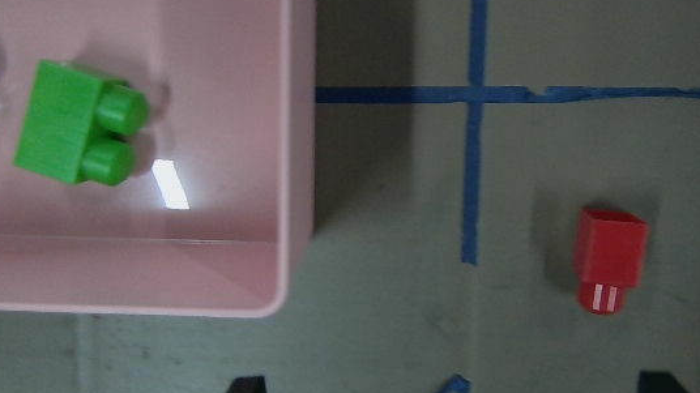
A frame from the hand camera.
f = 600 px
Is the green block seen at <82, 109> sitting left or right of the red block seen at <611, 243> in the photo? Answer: left
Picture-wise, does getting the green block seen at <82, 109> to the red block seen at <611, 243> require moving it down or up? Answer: down
